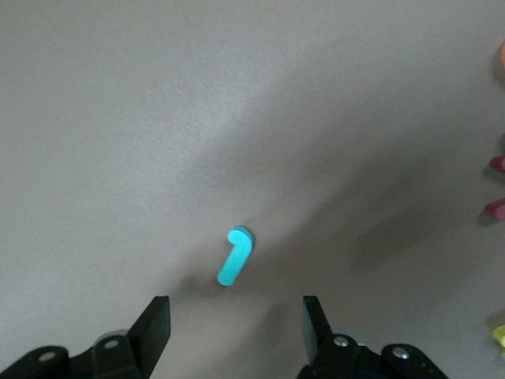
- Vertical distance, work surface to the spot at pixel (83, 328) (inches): 0.0
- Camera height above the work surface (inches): 6.7
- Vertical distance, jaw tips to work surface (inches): 0.7
